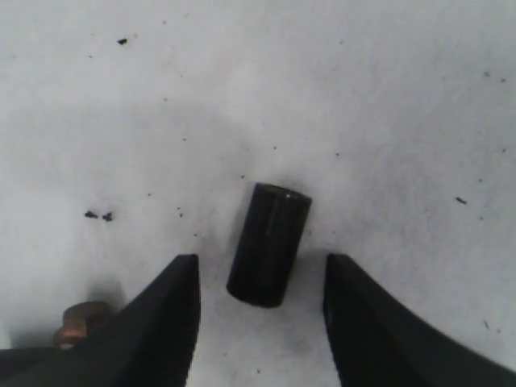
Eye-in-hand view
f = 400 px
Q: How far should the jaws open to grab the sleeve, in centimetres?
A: 1.7 cm.
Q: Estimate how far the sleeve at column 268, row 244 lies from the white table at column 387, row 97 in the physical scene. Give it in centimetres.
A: 5.6 cm.
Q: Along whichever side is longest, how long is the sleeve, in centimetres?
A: 3.4 cm.
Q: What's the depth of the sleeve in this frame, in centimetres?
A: 11.2 cm.
